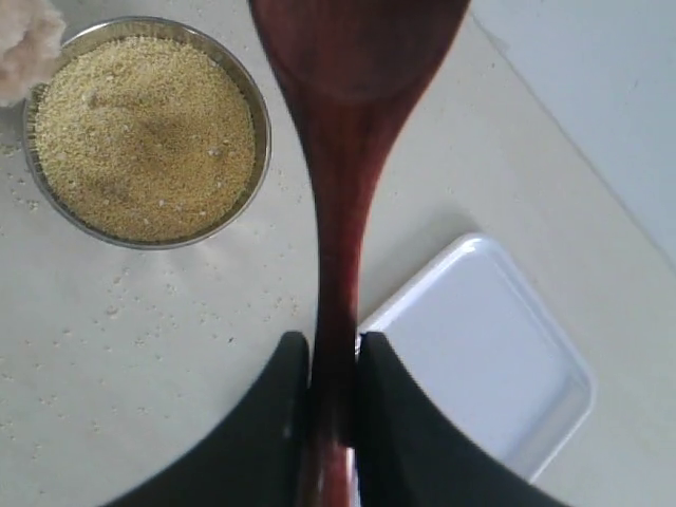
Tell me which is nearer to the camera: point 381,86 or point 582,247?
point 381,86

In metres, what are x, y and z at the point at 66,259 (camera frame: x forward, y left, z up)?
(0.343, 0.176, -0.018)

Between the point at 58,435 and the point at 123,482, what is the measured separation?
52 mm

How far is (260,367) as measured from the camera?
1.245ft

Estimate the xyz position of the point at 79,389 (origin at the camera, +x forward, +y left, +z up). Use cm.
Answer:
(34.1, 16.7, -10.2)

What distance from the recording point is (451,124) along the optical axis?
17.67 inches

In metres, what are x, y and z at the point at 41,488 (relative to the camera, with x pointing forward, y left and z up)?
(0.331, 0.186, -0.162)

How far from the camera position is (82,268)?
346 mm

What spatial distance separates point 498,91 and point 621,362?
276 millimetres

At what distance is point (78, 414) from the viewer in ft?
1.116

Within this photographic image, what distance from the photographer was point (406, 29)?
0.094 metres

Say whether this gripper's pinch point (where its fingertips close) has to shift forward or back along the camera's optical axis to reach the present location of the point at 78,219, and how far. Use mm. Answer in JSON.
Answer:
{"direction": "forward", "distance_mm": 173}

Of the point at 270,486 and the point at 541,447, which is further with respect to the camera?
the point at 541,447

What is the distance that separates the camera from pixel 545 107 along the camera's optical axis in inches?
19.05

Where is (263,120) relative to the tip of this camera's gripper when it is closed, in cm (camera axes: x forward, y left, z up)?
(20.7, 4.5, 10.1)

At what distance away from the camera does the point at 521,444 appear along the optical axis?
44.5cm

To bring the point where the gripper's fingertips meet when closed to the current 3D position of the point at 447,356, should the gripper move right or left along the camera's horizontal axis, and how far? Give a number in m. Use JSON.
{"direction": "right", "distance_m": 0.092}

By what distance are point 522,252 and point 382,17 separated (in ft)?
1.332

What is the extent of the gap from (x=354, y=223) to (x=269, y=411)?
3.6 cm

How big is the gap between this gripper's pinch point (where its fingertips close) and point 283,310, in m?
0.272

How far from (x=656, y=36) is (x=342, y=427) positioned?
0.385 metres

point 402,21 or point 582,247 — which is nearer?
point 402,21

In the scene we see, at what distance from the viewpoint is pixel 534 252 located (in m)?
0.468

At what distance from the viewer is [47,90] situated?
0.970ft

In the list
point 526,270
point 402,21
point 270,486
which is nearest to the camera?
point 270,486

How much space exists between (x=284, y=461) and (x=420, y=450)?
0.019 metres

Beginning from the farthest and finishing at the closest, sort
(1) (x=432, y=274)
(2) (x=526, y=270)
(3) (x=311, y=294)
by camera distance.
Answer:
(2) (x=526, y=270), (1) (x=432, y=274), (3) (x=311, y=294)
